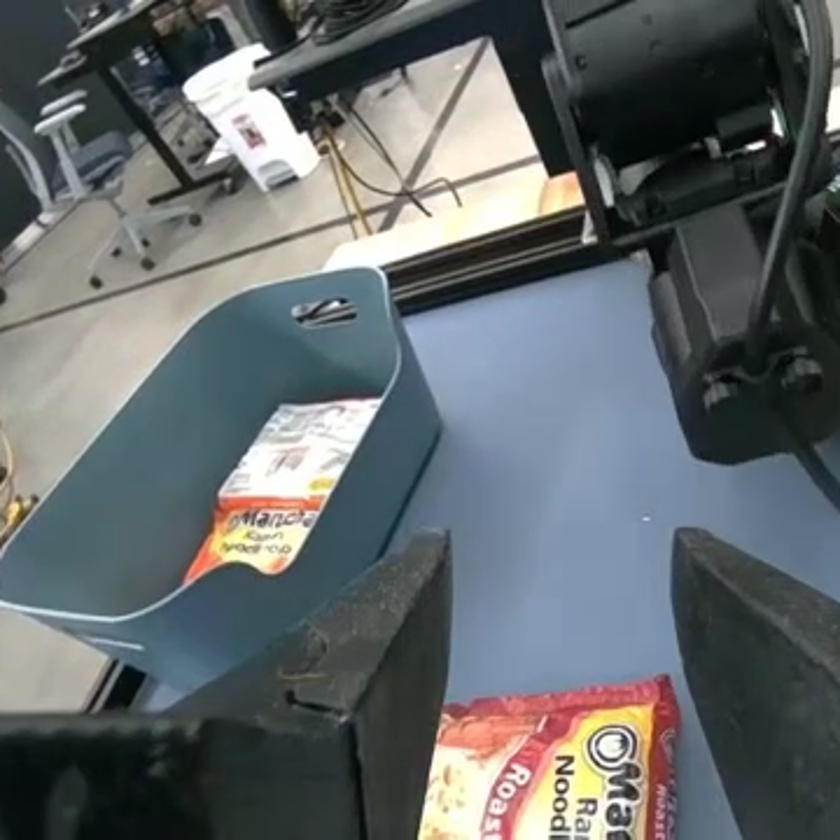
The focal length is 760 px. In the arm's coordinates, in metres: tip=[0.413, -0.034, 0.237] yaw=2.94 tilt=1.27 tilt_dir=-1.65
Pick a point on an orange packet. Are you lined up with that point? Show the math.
Orange packet: at (558, 759)
Where the gripper would land if lowered straight down: below the image
Error right in the image: about -0.066 m
Error up in the image: about 0.082 m
Image right, in the arm's axes = (cos(yaw), sin(yaw)) = (cos(2.94), sin(2.94)) = (-0.980, 0.200)
Image up, in the arm's axes = (-sin(yaw), cos(yaw)) = (-0.200, -0.980)
Move = error right * image right + error up * image up = -0.066 * (-0.980, 0.200) + 0.082 * (-0.200, -0.980) = (0.048, -0.094) m
Goal = tip + move = (0.413, -0.034) + (0.048, -0.094) = (0.461, -0.128) m
Distance to move = sqrt(0.048^2 + (-0.094)^2) = 0.106 m
Lined up (within 0.02 m)? 0.106 >= 0.02, so no
